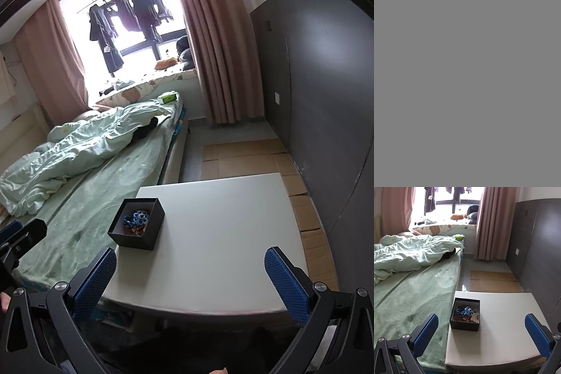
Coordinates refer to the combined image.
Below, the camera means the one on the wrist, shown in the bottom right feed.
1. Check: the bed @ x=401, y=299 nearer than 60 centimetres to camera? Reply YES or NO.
YES.
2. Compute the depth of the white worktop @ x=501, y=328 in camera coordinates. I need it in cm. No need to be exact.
Its depth is about 36 centimetres.
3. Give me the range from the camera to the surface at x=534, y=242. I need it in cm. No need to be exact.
It's about 95 centimetres away.
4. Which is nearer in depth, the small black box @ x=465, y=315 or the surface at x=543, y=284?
Looks like the small black box @ x=465, y=315.
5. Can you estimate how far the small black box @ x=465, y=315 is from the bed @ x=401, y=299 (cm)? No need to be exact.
That's roughly 36 centimetres.
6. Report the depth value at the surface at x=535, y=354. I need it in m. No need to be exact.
The camera is 0.24 metres from the surface at x=535, y=354.
